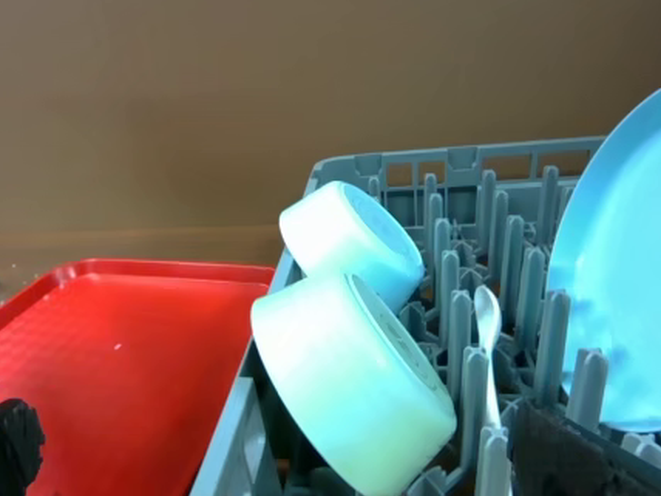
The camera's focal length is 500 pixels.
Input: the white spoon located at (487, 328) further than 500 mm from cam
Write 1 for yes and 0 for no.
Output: 0
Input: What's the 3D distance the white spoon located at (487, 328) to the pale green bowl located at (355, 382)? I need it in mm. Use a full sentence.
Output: The distance of the white spoon located at (487, 328) from the pale green bowl located at (355, 382) is about 181 mm.
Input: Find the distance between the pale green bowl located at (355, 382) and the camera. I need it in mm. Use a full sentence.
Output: Looking through the camera, the pale green bowl located at (355, 382) is about 193 mm away.
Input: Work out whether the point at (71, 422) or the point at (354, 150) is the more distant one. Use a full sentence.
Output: For the point at (71, 422) versus the point at (354, 150), the deeper object is the point at (354, 150).
